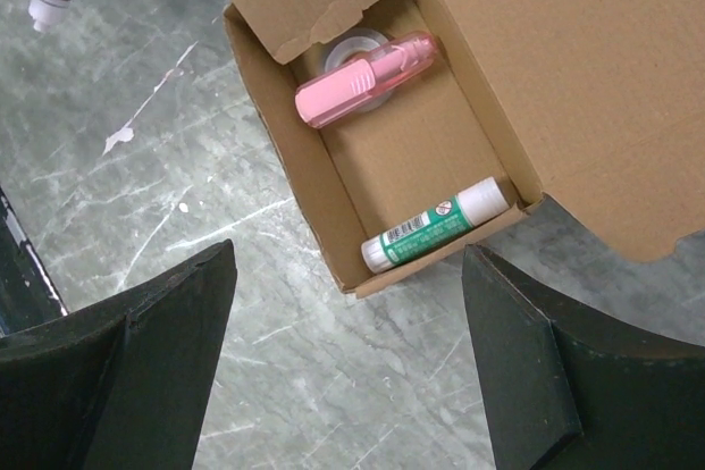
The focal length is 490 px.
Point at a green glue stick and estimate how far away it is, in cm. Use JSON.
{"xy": [477, 203], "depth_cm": 25.3}
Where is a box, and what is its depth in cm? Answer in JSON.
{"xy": [621, 30], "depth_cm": 20.2}
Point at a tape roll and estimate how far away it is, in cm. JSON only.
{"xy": [360, 41], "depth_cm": 29.5}
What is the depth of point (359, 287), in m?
0.241
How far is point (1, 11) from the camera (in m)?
0.431
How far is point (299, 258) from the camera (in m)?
0.309
